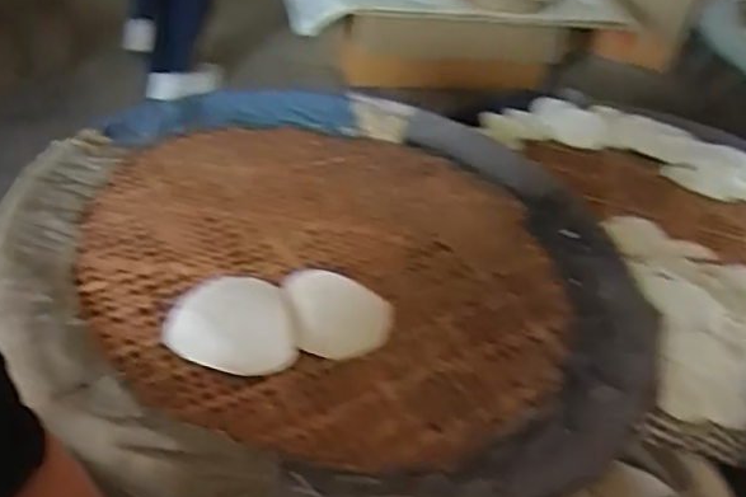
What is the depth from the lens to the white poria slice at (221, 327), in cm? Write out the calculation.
Opposite edges: (161, 328), (294, 329)
Physical span across the line of sight ≈ 16.9 cm
Span in the image = √((294 - 161)² + (329 - 328)²) = 133 px
Focal length ≈ 720 px
Depth = focal length × physical span / span in the image = 720 × 16.9 / 133 = 91.5 cm
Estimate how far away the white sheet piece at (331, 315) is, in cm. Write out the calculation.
Opposite edges: (291, 315), (394, 315)
Physical span across the line of sight ≈ 13.6 cm
Span in the image = 394 - 291 = 103 px
Depth = focal length × physical span / span in the image = 720 × 13.6 / 103 = 95.1 cm
